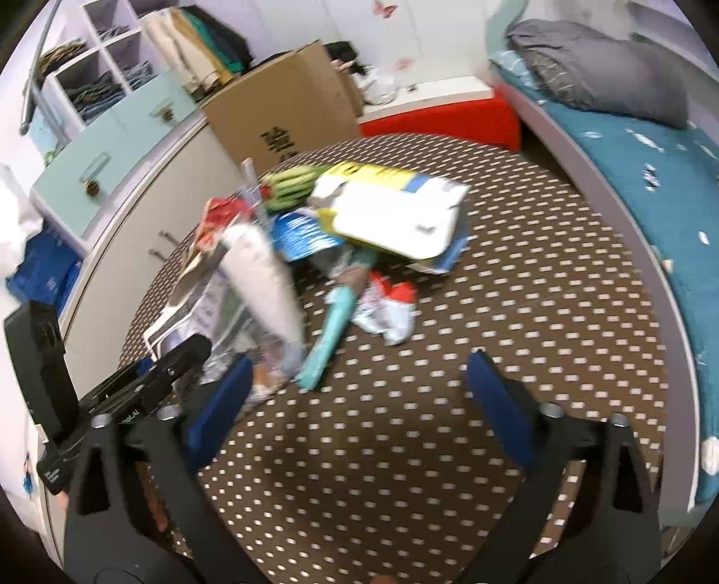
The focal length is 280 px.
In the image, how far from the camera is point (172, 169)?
689 mm

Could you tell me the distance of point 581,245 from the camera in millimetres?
150

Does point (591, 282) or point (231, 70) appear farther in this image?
point (231, 70)

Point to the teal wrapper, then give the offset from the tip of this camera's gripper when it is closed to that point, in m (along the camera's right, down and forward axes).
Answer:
(333,333), offset (-0.018, -0.003, 0.037)

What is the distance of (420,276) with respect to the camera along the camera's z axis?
0.187 m

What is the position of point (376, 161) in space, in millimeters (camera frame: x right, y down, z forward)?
(18, -129, 290)

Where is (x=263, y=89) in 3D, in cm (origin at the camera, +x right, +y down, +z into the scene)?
(-31.9, -61.8, 71.8)

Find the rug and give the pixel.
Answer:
[517,279]

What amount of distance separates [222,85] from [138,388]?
1.277 meters

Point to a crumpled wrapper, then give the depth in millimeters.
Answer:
(387,310), 158 millimeters

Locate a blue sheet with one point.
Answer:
(665, 189)

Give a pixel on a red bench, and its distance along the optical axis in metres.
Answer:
(445, 121), 1.103 metres

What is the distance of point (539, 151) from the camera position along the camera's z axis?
117.4cm

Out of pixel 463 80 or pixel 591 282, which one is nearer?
pixel 591 282

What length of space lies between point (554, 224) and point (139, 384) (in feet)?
0.966

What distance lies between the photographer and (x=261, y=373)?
0.567 feet

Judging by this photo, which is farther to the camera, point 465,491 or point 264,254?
point 264,254

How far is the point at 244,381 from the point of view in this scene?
0.094 m

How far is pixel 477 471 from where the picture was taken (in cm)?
10.7

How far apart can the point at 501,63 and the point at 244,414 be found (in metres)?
1.651

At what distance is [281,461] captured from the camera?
0.143 m

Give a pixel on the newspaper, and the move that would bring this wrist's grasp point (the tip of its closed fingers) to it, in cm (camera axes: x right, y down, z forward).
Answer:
(265, 279), offset (-6.0, -3.5, 3.7)

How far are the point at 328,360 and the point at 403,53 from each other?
1573 millimetres
